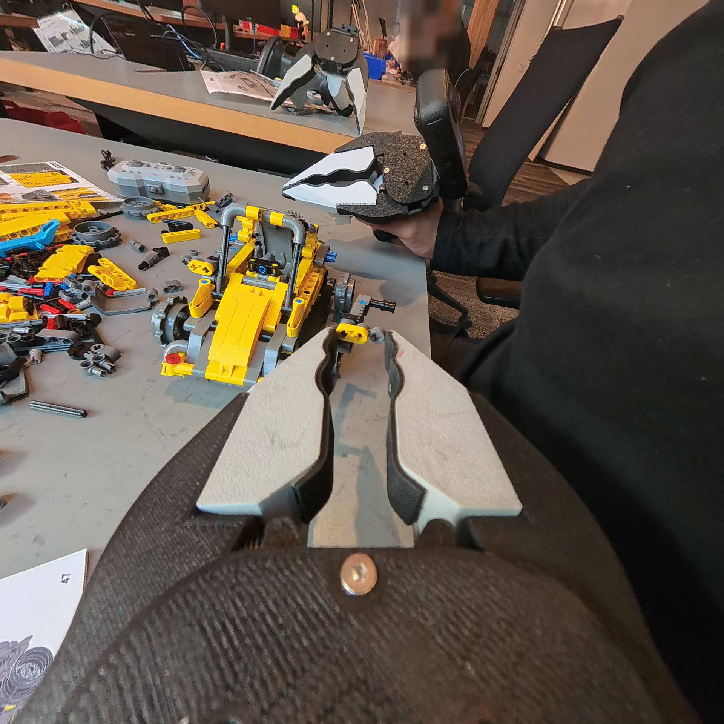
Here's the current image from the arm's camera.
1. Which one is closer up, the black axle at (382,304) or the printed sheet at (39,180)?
The black axle
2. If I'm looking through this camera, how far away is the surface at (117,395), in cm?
19.5 cm
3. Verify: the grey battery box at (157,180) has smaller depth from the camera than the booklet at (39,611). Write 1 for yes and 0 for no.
0
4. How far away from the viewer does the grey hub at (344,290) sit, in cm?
26.3 cm
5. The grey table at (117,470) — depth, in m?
0.165 m
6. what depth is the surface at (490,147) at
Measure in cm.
106.1 cm
